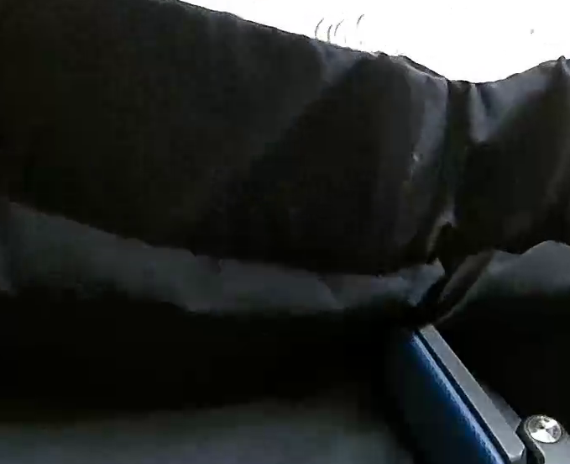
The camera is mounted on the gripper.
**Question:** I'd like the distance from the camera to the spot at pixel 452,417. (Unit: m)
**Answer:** Measured from the camera, the spot at pixel 452,417 is 0.090 meters away.

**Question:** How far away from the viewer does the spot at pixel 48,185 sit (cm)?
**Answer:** The spot at pixel 48,185 is at a depth of 9.7 centimeters.

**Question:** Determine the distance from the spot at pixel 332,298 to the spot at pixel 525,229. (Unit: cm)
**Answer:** distance from the spot at pixel 332,298 to the spot at pixel 525,229 is roughly 4.8 centimeters

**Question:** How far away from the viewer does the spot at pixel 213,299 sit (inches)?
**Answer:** Relative to the camera, the spot at pixel 213,299 sits at a depth of 4.0 inches.

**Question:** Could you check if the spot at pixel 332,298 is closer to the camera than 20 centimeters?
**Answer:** yes

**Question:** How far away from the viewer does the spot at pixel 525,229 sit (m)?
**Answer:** The distance from the camera to the spot at pixel 525,229 is 0.112 meters.

